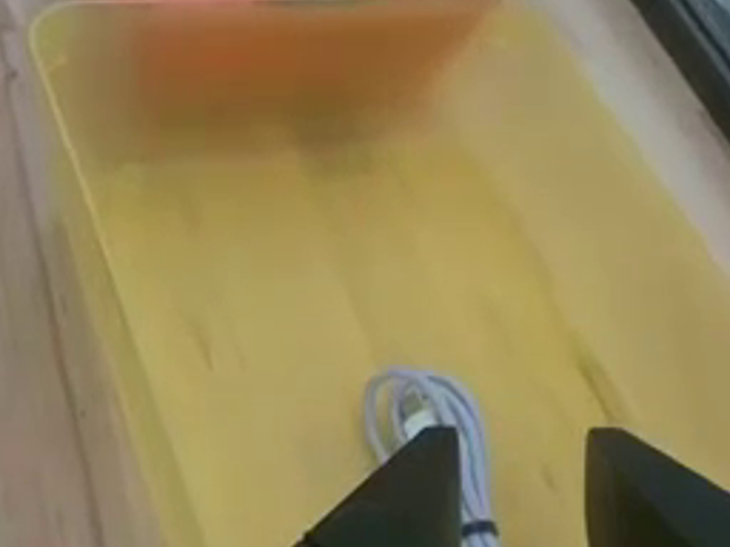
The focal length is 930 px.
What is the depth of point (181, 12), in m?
0.297
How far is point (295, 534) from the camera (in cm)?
27.5
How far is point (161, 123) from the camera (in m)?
0.333
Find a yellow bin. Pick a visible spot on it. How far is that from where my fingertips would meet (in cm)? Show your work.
Where the fingertips would meet: at (528, 460), depth ≈ 10.9 cm
Yellow bin: at (366, 198), depth ≈ 36.3 cm
Ahead = object depth − fingertip depth = 36.3 − 10.9 = 25.4 cm
Right of the fingertips ≈ -3.9 cm
Down from the fingertips ≈ -6.0 cm
Total distance = √(ahead² + right² + down²) = √(25.4² + (-3.9)² + (-6.0)²) = 26.4 cm
